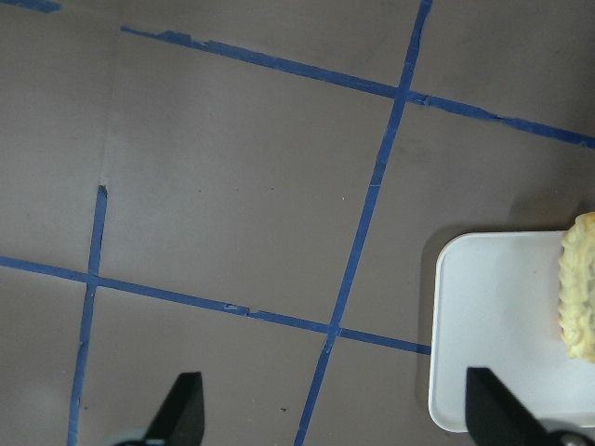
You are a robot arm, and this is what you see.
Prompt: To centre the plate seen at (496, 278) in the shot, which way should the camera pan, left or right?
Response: Right.

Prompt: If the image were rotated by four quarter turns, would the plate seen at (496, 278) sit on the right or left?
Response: Right.

